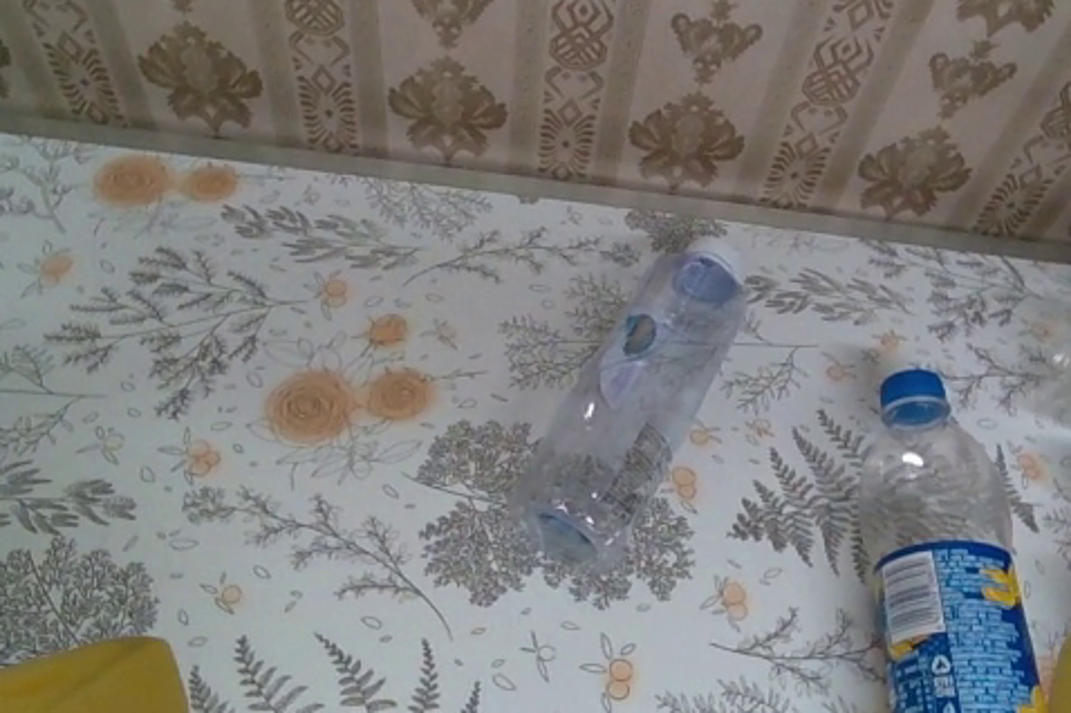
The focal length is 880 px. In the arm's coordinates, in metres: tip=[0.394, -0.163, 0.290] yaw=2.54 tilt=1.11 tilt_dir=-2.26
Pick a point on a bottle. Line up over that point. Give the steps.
Bottle: pixel (599, 465)
Spot straight below the gripper: below the picture
Gap right in the picture ≈ 0.032 m
Gap up in the picture ≈ 0.155 m
Picture right, in the arm's axes = (cos(yaw), sin(yaw)) = (cos(2.54), sin(2.54)) = (-0.824, 0.566)
Picture up, in the arm's axes = (-sin(yaw), cos(yaw)) = (-0.566, -0.824)
Move = gap right * picture right + gap up * picture up = 0.032 * (-0.824, 0.566) + 0.155 * (-0.566, -0.824) = (-0.114, -0.110) m
Target = tip + move = (0.394, -0.163) + (-0.114, -0.110) = (0.280, -0.273) m
Length of the move = sqrt((-0.114)^2 + (-0.110)^2) = 0.158 m
Lined up to begin with (within 0.02 m)? 0.158 >= 0.02, so no
